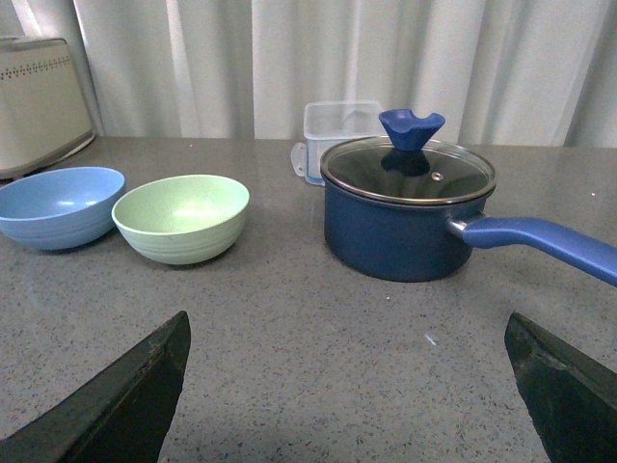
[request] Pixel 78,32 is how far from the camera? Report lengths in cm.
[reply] 68.3
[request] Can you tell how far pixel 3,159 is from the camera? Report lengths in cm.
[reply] 55.0
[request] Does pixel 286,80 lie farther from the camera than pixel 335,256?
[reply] yes
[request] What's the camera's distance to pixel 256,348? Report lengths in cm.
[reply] 29.4
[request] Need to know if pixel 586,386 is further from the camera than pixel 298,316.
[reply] no
